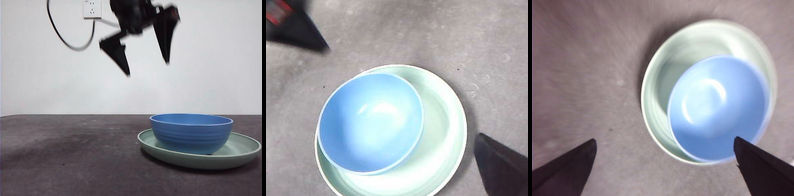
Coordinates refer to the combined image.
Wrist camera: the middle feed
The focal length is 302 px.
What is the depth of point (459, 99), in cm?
40.7
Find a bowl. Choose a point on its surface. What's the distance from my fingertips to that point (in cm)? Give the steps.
Where the fingertips would meet: at (365, 143), depth ≈ 12.3 cm
Bowl: at (370, 121), depth ≈ 42.5 cm
Forward = object depth − fingertip depth = 42.5 − 12.3 = 30.2 cm
Right of the fingertips ≈ 1.0 cm
Down from the fingertips ≈ 4.2 cm
Straight-line distance = √(forward² + right² + down²) = √(30.2² + 1.0² + 4.2²) = 30.5 cm
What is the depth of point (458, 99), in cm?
37.6
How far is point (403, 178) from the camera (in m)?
0.372
